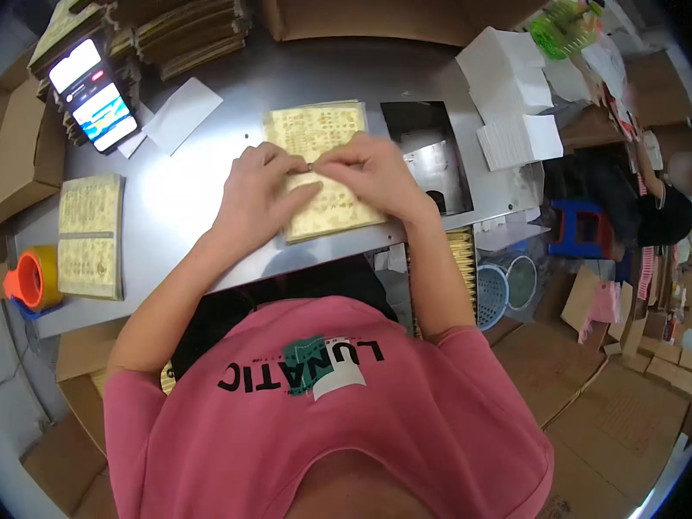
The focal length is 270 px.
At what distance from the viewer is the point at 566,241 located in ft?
4.515

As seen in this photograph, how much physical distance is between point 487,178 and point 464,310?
0.931 ft

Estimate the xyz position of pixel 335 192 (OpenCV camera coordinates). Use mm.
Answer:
(-12, -75, 290)

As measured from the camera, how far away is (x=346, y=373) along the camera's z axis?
230mm

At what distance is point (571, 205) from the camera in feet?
4.526

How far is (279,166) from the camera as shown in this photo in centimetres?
25.1

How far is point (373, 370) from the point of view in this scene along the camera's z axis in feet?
0.776

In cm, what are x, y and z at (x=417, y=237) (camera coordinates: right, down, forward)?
(7.9, -2.4, 28.7)

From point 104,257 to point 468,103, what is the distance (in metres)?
0.647

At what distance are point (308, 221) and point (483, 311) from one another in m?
1.002

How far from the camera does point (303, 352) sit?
0.920 feet

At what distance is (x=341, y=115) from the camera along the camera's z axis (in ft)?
0.954

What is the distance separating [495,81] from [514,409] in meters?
0.423

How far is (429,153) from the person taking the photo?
49.2 cm

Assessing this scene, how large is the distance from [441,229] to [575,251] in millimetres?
1920

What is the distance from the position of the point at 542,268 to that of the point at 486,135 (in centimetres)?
148.1

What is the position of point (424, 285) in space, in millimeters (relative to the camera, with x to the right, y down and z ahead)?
(95, 31, 312)

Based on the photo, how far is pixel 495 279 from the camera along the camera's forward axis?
104.8cm
